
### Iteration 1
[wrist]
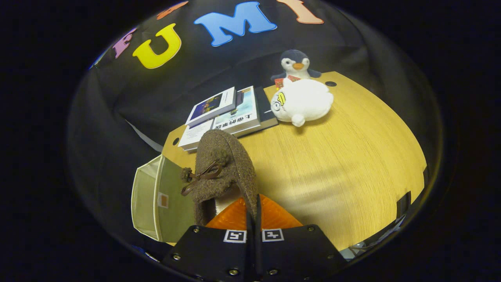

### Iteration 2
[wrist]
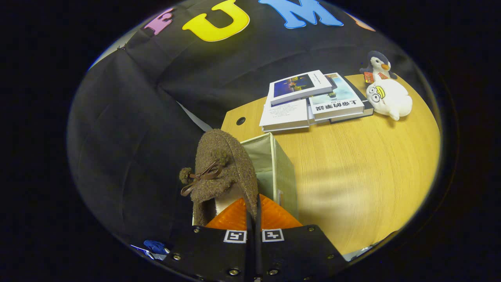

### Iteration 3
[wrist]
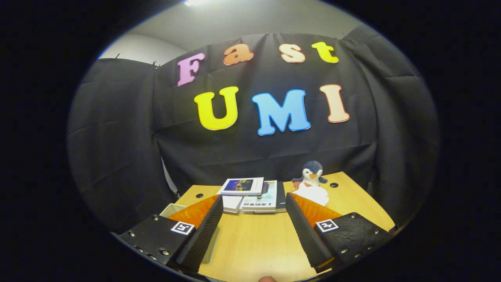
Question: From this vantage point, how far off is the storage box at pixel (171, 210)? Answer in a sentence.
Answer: The storage box at pixel (171, 210) is at a depth of 38.2 cm.

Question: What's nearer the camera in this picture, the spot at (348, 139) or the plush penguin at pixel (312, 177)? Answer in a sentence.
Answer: Comparing the spot at (348, 139) with the plush penguin at pixel (312, 177), the nearer to the camera is the plush penguin at pixel (312, 177).

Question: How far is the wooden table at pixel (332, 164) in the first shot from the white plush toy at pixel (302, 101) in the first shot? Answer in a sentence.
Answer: The wooden table at pixel (332, 164) in the first shot and the white plush toy at pixel (302, 101) in the first shot are 20.1 cm apart.

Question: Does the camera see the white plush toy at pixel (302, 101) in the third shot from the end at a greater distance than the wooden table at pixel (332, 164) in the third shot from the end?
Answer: Yes

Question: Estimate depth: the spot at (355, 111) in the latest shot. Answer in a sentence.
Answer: Measured from the camera, the spot at (355, 111) in the latest shot is 60.6 cm away.

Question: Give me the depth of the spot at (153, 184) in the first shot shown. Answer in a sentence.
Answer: Measured from the camera, the spot at (153, 184) in the first shot shown is 33.4 cm away.

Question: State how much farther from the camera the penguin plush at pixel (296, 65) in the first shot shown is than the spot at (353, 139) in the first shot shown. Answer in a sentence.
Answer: From the camera, the penguin plush at pixel (296, 65) in the first shot shown is more distant than the spot at (353, 139) in the first shot shown by 4.1 cm.

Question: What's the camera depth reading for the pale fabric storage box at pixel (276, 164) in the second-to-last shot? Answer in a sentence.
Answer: From the lens, the pale fabric storage box at pixel (276, 164) in the second-to-last shot is about 20.7 cm away.

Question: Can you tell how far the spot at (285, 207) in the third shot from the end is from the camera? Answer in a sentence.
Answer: The depth of the spot at (285, 207) in the third shot from the end is 23.7 cm.

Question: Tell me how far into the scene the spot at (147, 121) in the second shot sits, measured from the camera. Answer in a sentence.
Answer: The picture puts the spot at (147, 121) in the second shot at a depth of 50.6 cm.

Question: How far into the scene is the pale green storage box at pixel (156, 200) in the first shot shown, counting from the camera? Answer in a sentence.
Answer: The pale green storage box at pixel (156, 200) in the first shot shown lies at roughly 19.0 cm from the camera.

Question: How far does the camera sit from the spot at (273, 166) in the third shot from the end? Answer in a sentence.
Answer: The depth of the spot at (273, 166) in the third shot from the end is 31.6 cm.

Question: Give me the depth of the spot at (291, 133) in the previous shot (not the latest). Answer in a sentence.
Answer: As far as I can tell, the spot at (291, 133) in the previous shot (not the latest) is 41.7 cm from the camera.

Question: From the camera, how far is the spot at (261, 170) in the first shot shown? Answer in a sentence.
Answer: Along the camera's viewing axis, the spot at (261, 170) in the first shot shown is 32.2 cm out.

